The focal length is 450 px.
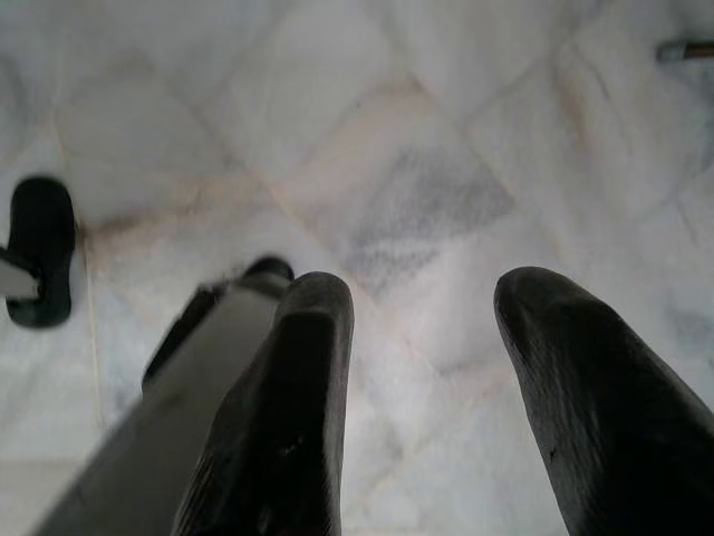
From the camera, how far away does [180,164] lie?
581 millimetres

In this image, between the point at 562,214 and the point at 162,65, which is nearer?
the point at 162,65

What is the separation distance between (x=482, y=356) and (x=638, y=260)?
0.898 ft

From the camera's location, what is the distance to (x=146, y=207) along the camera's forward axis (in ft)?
1.910

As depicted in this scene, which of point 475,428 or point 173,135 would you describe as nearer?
point 173,135

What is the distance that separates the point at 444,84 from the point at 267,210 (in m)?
0.292

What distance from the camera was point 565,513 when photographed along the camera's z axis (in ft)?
0.234

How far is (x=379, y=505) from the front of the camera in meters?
0.663

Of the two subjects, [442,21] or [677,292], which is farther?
[677,292]

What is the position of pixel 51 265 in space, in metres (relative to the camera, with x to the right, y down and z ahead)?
(-0.388, 0.003, 0.566)

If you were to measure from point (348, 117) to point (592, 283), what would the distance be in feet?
1.394

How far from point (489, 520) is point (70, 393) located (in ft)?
2.074

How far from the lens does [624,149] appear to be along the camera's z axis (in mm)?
647

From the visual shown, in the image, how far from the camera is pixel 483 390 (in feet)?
2.162

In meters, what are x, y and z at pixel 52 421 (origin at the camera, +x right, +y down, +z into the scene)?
(-0.411, 0.212, 0.602)

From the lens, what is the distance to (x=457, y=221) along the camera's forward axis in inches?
24.75

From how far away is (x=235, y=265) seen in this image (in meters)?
0.603

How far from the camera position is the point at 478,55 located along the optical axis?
60.7 cm

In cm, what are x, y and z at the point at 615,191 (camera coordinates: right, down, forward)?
(37.0, -10.3, 65.2)

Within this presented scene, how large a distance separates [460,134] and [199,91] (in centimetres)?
34.7

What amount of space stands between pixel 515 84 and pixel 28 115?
2.065 ft
